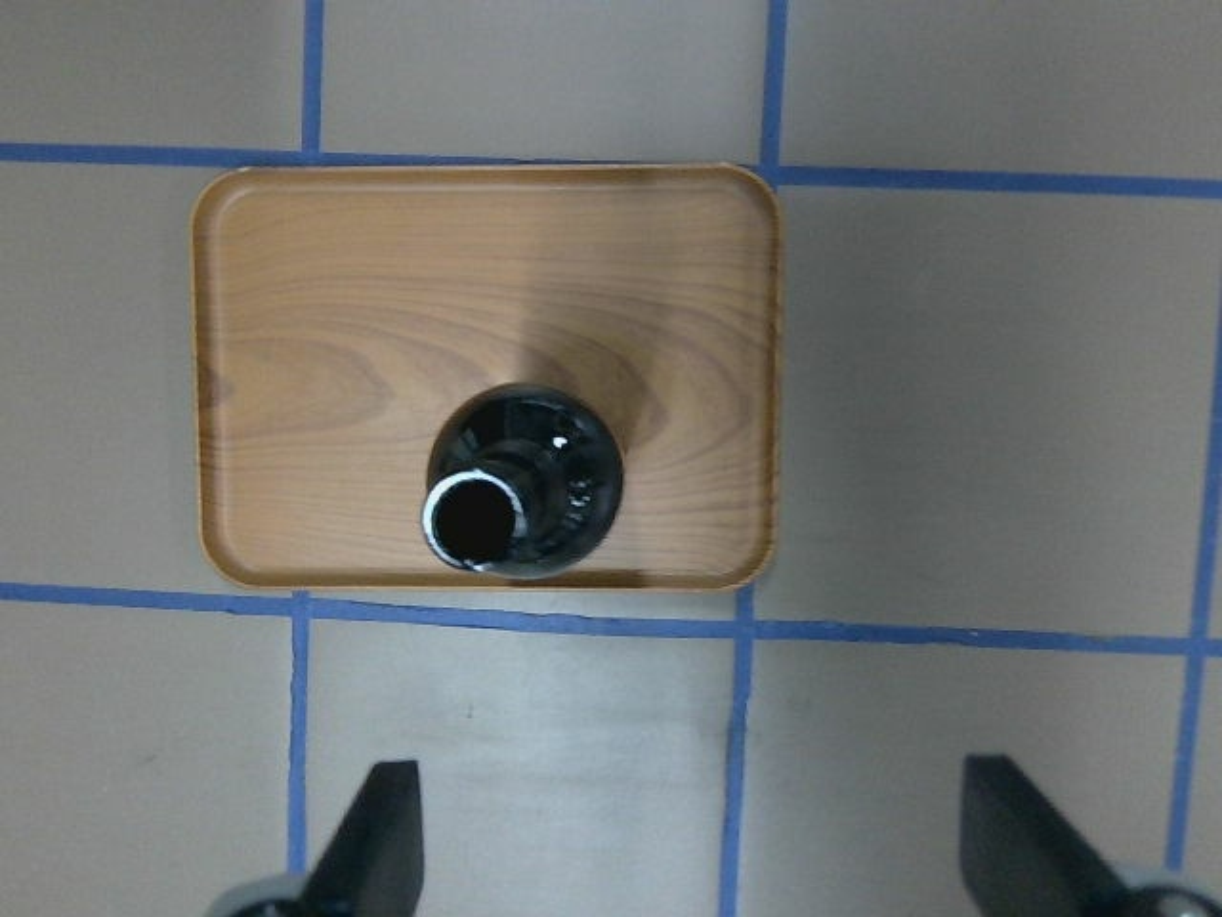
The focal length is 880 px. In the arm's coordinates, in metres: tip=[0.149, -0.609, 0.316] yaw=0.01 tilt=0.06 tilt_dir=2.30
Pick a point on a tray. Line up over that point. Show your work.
Tray: pixel (367, 297)
Going straight down, the gripper lands at: (661, 530)
Offset right in the picture ≈ -0.156 m
Offset up in the picture ≈ 0.128 m
Picture right, in the arm's axes = (cos(yaw), sin(yaw)) = (cos(0.01), sin(0.01)) = (1.000, 0.010)
Picture up, in the arm's axes = (-sin(yaw), cos(yaw)) = (-0.010, 1.000)
Move = offset right * picture right + offset up * picture up = -0.156 * (1.000, 0.010) + 0.128 * (-0.010, 1.000) = (-0.157, 0.126) m
Target = tip + move = (0.149, -0.609) + (-0.157, 0.126) = (-0.008, -0.483) m
Distance to move = sqrt((-0.157)^2 + 0.126^2) = 0.201 m
Lined up to begin with (within 0.02 m)? 0.201 >= 0.02, so no
